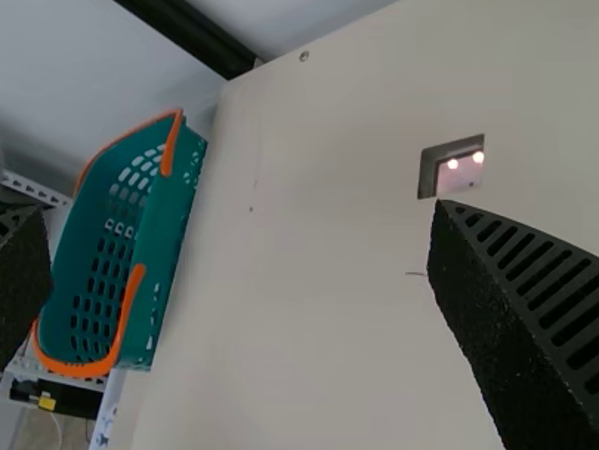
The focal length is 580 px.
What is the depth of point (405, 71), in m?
0.585
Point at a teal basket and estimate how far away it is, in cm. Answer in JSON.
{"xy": [99, 323], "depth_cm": 92.3}
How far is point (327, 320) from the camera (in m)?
0.540
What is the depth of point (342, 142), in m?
0.616
